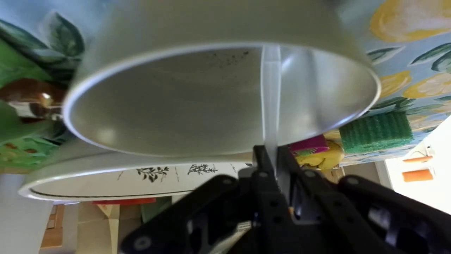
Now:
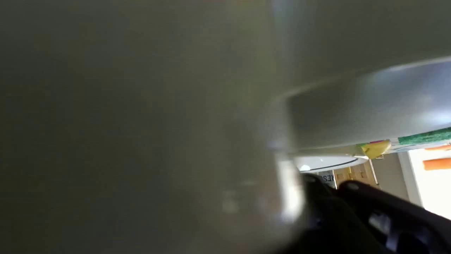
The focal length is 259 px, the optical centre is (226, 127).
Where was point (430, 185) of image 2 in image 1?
hidden
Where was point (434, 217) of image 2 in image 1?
on the gripper
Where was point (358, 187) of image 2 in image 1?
on the gripper
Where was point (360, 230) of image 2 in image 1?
on the gripper
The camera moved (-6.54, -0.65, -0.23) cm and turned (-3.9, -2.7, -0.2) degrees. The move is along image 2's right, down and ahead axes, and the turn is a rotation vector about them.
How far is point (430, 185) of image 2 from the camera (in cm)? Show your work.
Same point in image 1: hidden, so can't triangulate
Estimated depth: about 261.5 cm
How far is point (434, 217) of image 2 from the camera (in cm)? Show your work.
Same point in image 1: it moves with the camera, so can't triangulate
Estimated depth: about 9.5 cm
